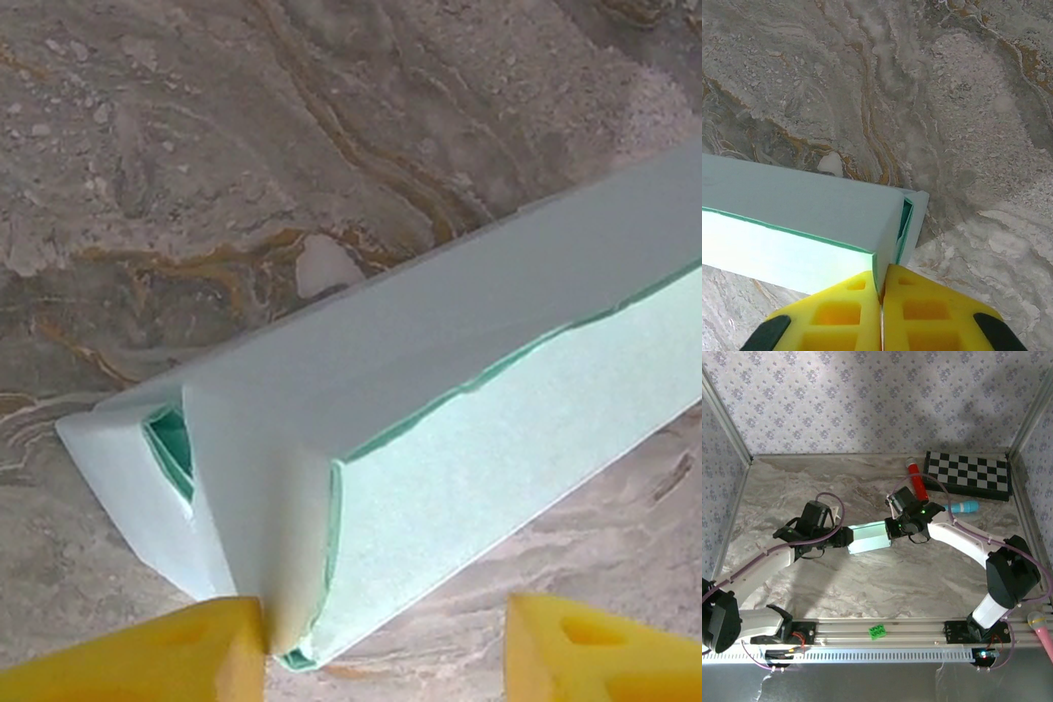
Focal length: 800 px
- Now determine: pixel column 581, row 615 or pixel column 339, row 230, which is farther from the camera?
- Pixel column 339, row 230.
- How far from the camera would you say pixel column 684, row 418 is? [millimetres]
- 284 mm.
- Which is closest to the camera between pixel column 281, row 301 and pixel column 670, row 644?
- Pixel column 670, row 644.
- Please compute the straight-line distance between pixel column 548, row 558 and pixel column 281, row 301. [millimetres]
- 119 mm.
- Need to know if pixel column 548, row 558 is further from the camera than pixel column 15, row 447.
- Yes.
